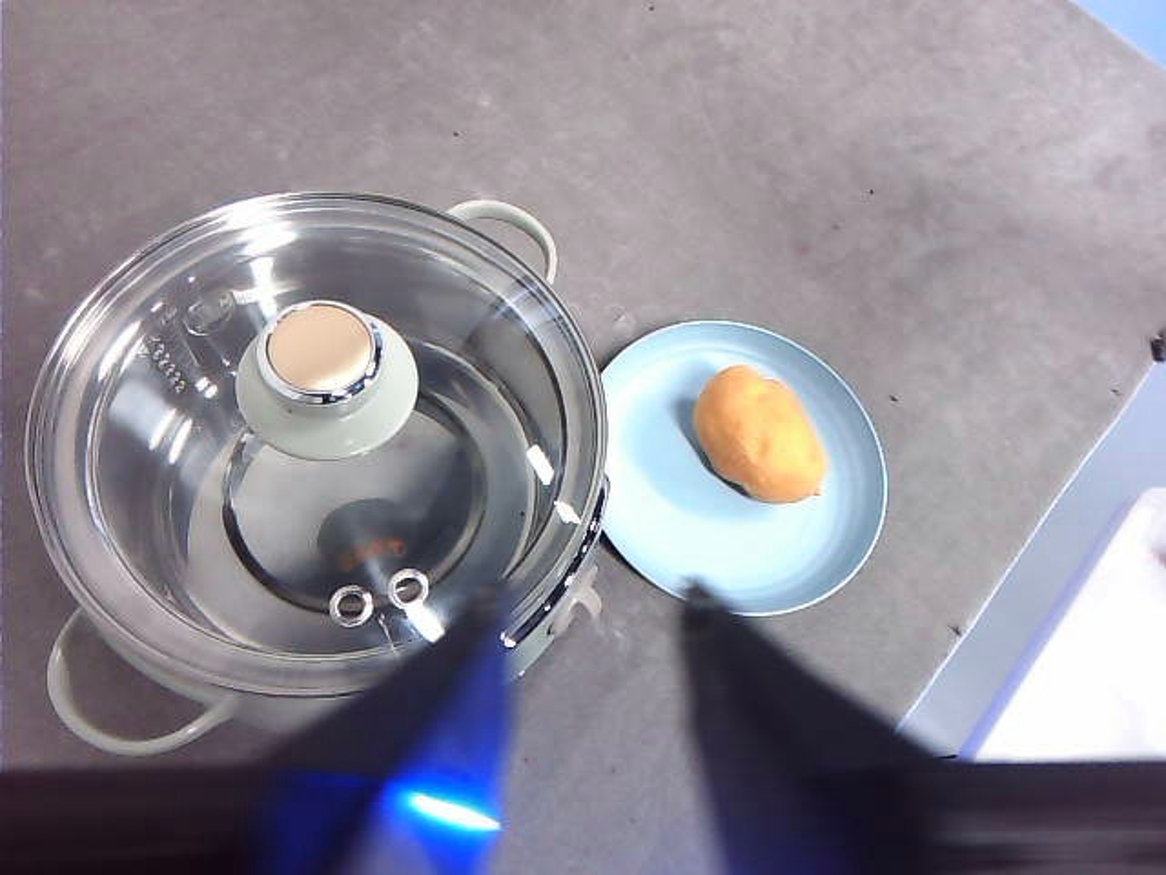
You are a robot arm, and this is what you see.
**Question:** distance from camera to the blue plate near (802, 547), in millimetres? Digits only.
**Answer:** 525

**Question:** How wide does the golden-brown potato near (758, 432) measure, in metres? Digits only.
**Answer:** 0.068

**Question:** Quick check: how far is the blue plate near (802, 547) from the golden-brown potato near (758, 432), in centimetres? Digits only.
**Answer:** 8.4

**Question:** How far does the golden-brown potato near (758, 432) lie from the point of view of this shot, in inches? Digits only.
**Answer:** 19.7

